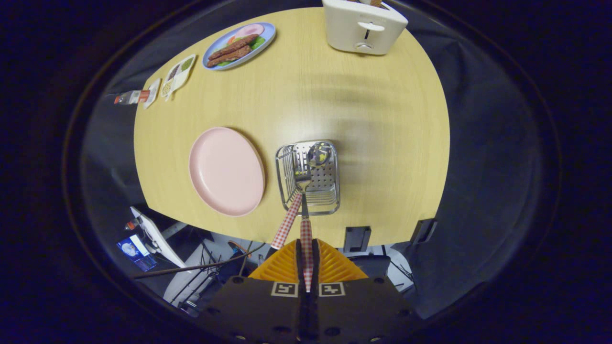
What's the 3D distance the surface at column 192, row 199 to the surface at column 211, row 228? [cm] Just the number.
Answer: 11.3
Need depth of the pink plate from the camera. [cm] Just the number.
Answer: 29.5
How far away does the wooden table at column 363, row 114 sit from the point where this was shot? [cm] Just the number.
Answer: 24.1
